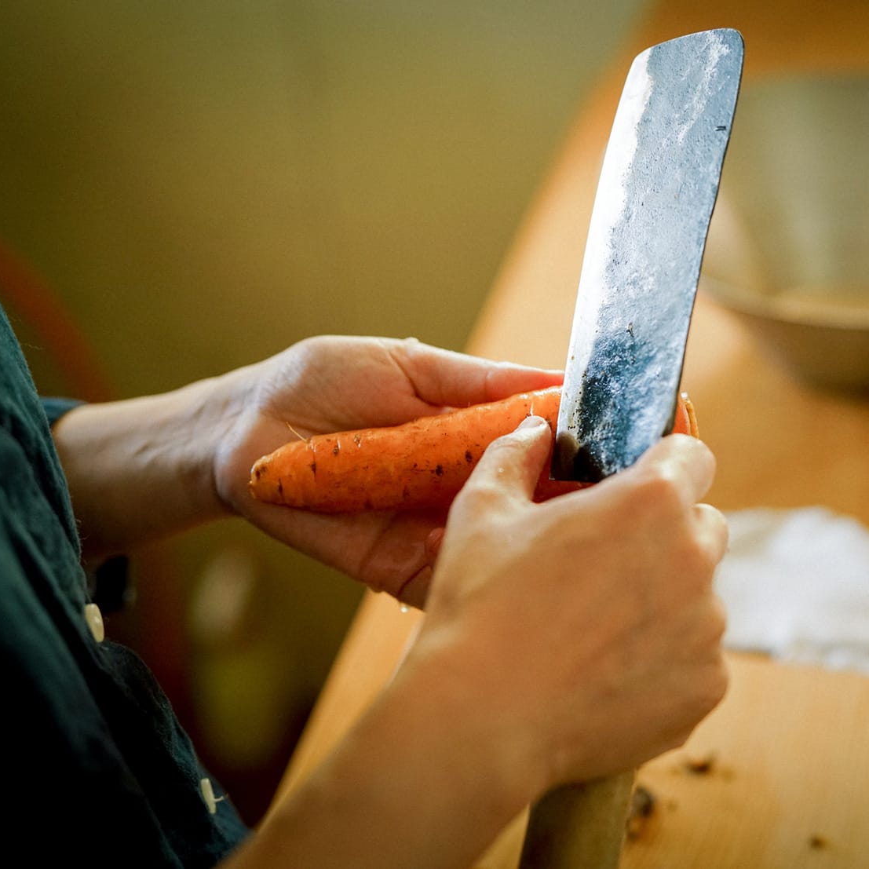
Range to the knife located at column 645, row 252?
364 mm.
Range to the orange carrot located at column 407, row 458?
430 mm.
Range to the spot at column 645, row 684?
315 mm.
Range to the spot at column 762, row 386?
648 mm.
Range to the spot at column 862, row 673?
492 mm.
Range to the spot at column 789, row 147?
678 mm.
